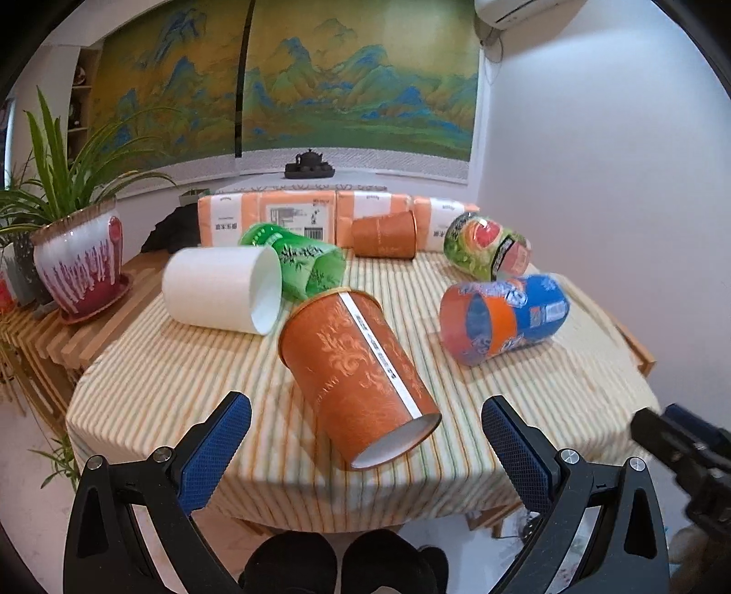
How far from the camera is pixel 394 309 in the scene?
0.283 metres

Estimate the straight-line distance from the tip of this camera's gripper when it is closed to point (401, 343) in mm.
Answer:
112

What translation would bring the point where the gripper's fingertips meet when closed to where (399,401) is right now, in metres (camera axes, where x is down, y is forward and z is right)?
(0.004, -0.014, 0.014)

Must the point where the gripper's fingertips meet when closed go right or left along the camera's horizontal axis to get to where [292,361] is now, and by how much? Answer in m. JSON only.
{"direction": "left", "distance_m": 0.042}

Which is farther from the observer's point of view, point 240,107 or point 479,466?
point 240,107

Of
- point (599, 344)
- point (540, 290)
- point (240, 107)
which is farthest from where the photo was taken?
point (240, 107)

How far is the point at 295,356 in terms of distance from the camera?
0.150m

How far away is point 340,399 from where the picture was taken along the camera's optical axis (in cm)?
12.3

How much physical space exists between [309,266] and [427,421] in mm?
170

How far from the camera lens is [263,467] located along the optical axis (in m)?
0.132

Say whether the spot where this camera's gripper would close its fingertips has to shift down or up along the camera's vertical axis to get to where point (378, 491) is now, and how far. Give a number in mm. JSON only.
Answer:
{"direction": "down", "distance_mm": 66}

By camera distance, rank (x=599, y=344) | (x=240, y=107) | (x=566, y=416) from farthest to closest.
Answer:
(x=240, y=107)
(x=599, y=344)
(x=566, y=416)

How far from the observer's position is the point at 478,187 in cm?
163.6

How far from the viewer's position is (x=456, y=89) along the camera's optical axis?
1.276 m

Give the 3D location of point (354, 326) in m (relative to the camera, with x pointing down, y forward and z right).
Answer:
(0.008, 0.143, -0.007)

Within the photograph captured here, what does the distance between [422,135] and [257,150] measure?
3.341 feet

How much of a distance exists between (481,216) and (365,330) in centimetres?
27.8

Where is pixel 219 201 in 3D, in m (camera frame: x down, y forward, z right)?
(-0.168, 0.363, -0.225)

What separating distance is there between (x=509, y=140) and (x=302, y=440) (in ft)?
5.520

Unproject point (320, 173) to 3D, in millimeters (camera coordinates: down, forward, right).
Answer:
(-619, 1148, -212)

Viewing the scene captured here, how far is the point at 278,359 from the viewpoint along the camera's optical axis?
20.8cm

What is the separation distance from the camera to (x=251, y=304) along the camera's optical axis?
195mm

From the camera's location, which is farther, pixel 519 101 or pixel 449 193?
pixel 449 193

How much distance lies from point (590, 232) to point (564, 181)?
26.5 centimetres

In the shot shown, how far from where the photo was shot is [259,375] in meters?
0.192

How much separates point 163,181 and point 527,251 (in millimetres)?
2120

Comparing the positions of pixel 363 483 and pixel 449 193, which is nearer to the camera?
pixel 363 483
